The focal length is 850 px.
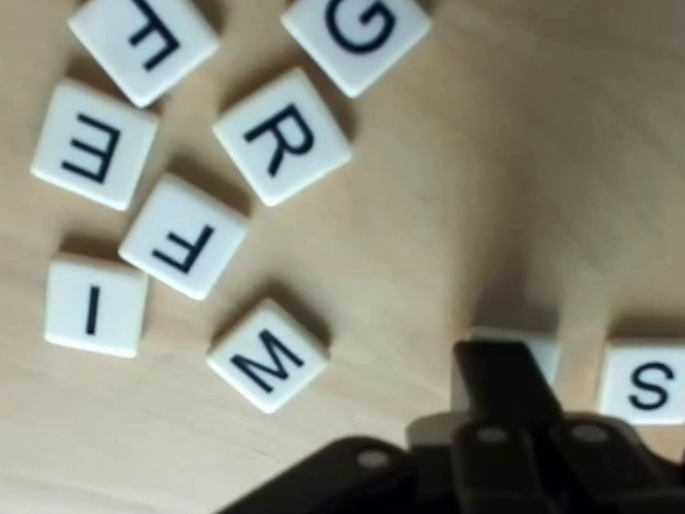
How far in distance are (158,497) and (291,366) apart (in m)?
0.047

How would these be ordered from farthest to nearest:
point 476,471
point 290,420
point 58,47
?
point 290,420 → point 58,47 → point 476,471

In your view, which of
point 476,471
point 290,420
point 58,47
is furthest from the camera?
point 290,420

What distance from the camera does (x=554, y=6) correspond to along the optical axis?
5.84 inches

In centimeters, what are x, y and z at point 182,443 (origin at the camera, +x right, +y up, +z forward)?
(-3.5, -4.0, 18.3)

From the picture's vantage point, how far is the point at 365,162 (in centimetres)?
15.9

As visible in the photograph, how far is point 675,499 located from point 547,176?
0.073 metres

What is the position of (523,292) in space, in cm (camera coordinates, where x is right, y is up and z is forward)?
(3.6, -0.7, 16.9)

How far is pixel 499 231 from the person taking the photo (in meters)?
0.164

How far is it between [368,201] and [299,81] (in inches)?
1.04

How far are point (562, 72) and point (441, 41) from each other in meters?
0.022

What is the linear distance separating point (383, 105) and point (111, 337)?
7.0 centimetres

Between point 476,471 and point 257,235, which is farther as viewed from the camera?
point 257,235

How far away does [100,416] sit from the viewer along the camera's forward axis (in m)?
0.180

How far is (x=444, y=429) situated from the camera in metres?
0.147

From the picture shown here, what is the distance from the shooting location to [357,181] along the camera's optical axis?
0.160 meters

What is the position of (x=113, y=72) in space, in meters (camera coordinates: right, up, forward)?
(-0.039, 0.031, 0.147)

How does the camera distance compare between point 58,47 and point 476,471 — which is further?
point 58,47

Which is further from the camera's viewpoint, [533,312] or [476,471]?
[533,312]

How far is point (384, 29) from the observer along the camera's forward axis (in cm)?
14.5

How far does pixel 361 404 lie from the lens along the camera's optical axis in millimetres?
179

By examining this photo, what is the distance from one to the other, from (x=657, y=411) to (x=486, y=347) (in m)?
0.041

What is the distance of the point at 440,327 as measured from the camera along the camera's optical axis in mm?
172
